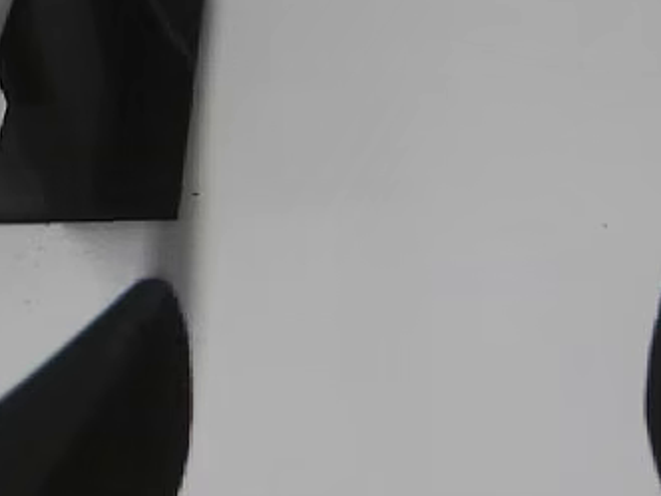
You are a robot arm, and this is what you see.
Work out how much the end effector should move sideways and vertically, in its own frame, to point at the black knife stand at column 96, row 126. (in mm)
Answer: 127 mm to the left, 81 mm down.
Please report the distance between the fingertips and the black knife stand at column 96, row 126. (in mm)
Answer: 304 mm.
